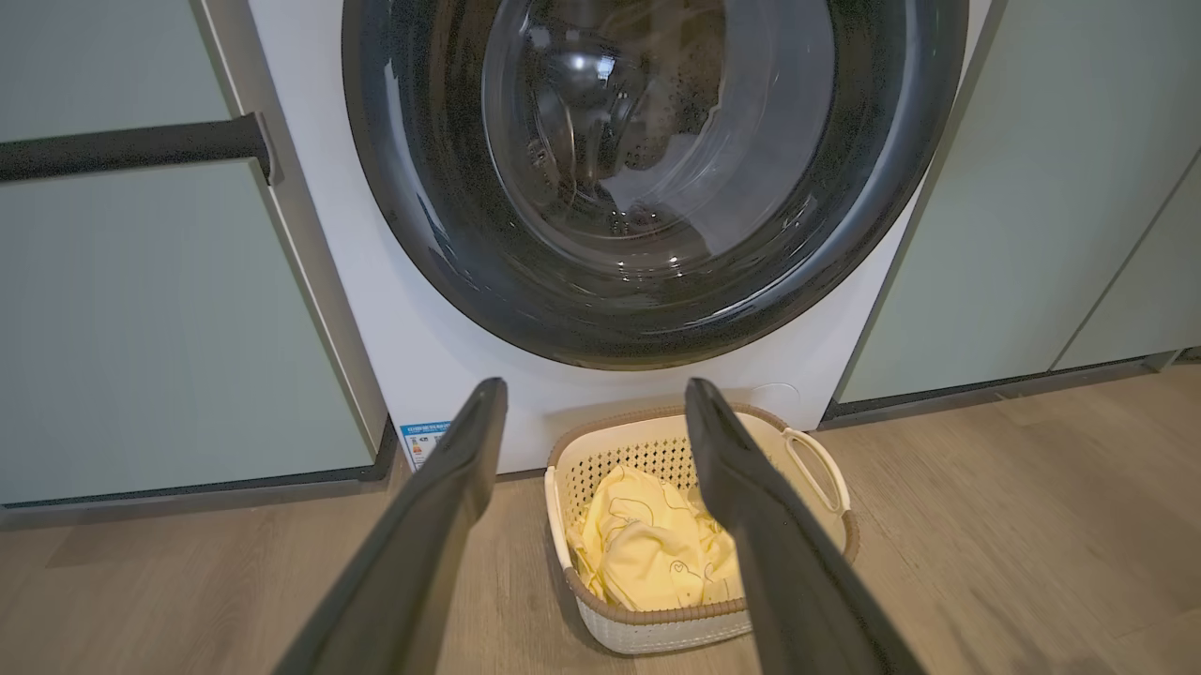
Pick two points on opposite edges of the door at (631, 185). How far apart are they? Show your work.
Actual size ≈ 46.8 cm
Edges: (369, 185), (918, 185)
Size in the image = 918 - 369 = 549 px
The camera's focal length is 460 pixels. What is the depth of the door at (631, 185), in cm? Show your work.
Depth = focal length × actual size / size in the image = 460 × 46.8 / 549 = 39.2 cm
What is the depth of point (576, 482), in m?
0.56
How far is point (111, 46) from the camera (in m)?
0.29
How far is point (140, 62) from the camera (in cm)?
30.2
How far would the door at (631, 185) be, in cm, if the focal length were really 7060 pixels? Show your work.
Depth = focal length × actual size / size in the image = 7060 × 46.8 / 549 = 601.8 cm
